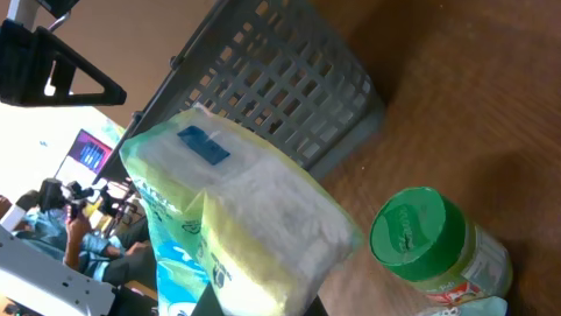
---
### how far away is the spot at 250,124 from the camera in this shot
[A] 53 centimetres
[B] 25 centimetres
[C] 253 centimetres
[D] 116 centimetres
[A]

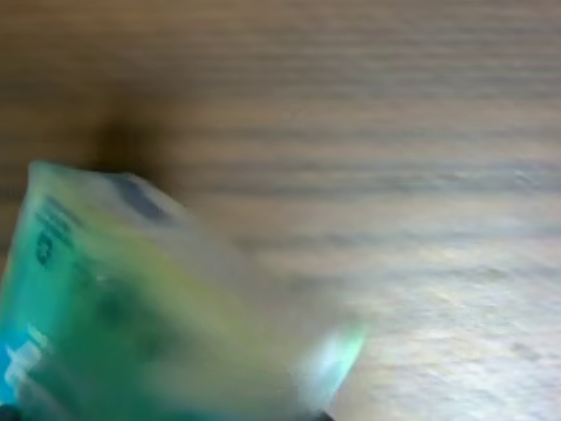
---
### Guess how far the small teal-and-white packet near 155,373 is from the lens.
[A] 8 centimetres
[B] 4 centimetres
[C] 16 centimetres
[A]

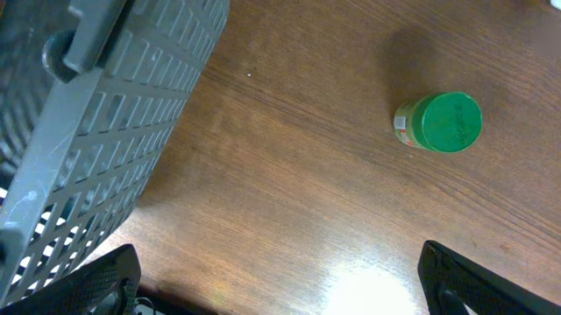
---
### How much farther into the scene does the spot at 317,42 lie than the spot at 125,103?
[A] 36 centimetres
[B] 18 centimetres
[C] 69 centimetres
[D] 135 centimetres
[B]

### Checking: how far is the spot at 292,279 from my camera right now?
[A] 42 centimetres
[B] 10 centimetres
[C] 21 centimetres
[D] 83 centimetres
[A]

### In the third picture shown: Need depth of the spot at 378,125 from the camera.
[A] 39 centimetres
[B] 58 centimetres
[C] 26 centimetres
[A]

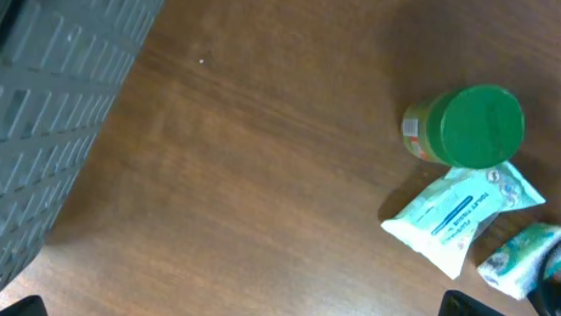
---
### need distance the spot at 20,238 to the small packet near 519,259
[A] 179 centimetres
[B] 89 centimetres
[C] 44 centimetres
[C]

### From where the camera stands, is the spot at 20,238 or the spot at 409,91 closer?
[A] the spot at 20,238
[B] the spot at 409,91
[A]

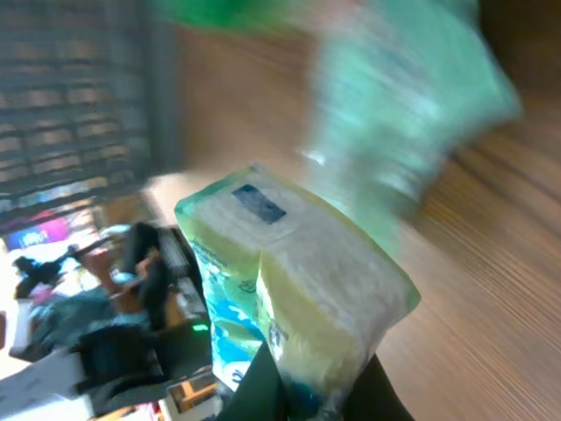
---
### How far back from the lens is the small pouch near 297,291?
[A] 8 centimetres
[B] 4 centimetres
[A]

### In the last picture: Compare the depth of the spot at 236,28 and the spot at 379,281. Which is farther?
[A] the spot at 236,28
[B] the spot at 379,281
[A]

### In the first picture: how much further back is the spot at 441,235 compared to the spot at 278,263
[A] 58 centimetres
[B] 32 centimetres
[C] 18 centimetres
[C]

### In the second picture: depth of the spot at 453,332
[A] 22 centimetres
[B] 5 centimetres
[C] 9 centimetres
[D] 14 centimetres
[D]

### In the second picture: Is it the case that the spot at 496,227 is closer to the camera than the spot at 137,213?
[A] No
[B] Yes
[A]

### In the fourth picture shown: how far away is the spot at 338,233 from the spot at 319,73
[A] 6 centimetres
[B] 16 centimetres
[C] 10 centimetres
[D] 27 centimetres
[B]

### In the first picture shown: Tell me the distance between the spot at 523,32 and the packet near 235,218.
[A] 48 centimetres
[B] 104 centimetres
[A]

